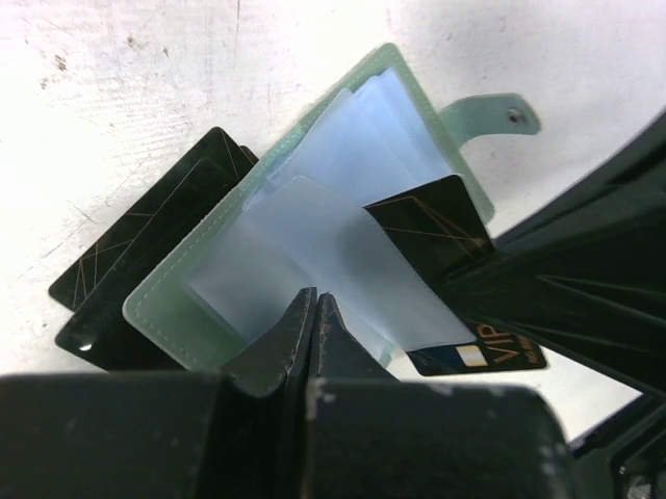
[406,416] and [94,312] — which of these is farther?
[94,312]

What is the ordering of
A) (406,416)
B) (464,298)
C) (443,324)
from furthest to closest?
(443,324)
(464,298)
(406,416)

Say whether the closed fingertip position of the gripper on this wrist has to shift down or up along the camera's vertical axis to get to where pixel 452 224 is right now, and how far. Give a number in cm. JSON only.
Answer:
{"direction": "up", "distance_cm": 2.7}

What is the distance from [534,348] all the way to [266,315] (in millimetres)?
96

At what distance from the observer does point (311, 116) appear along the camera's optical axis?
0.173 meters

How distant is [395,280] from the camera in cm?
15.7

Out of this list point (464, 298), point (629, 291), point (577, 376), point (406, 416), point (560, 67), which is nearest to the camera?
point (406, 416)

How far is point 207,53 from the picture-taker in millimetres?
152

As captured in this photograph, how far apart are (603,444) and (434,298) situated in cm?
25.6

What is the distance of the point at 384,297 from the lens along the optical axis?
0.160 meters

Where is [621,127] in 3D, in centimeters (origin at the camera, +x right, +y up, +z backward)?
(19.1, 8.3, -26.5)

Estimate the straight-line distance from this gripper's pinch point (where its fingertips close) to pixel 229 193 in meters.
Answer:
0.053

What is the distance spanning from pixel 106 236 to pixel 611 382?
13.25 inches

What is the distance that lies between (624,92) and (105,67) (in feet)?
0.980

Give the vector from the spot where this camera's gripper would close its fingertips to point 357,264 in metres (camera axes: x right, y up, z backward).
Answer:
(0.015, 0.013, -0.002)

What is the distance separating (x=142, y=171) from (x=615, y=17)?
289 millimetres

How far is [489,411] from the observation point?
0.105 feet

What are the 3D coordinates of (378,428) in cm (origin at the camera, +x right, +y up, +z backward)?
(0.4, -1.3, -3.1)

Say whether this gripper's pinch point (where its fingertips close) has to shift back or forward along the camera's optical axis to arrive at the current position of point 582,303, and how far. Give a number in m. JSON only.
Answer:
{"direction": "back", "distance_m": 0.033}

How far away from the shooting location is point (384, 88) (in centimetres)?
18.6

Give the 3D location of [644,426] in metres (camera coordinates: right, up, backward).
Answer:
(0.252, -0.139, -0.325)

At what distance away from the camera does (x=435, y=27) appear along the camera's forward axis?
0.194 meters

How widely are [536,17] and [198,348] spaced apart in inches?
9.50

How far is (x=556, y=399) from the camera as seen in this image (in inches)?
10.60

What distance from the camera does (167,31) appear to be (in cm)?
14.6

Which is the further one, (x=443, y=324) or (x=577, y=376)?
(x=577, y=376)
